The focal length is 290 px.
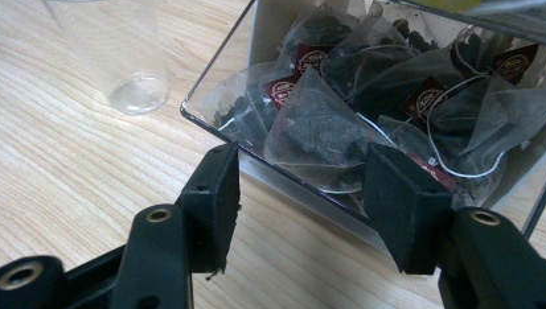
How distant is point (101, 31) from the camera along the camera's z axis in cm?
16.7

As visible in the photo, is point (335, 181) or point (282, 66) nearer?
point (335, 181)

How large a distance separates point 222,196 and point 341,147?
4.7 cm

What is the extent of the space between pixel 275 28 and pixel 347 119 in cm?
7.1

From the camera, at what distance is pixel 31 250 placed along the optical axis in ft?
0.515

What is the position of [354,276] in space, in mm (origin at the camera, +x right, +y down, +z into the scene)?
(45, 67, 157)

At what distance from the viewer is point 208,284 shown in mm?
151

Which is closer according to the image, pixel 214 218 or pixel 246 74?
pixel 214 218

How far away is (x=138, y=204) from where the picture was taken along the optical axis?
7.02 inches

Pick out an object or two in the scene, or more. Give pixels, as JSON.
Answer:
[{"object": "clear plastic teabag box", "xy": [258, 136]}]

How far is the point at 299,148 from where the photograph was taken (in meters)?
0.116

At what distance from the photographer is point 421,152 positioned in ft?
0.373

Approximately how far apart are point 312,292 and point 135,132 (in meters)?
0.166

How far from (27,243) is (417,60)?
0.223 meters

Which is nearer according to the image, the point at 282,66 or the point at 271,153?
the point at 271,153

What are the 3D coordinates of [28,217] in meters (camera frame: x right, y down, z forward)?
(-0.145, 0.037, 0.169)

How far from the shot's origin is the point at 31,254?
0.156 meters

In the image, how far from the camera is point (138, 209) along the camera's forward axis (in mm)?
176
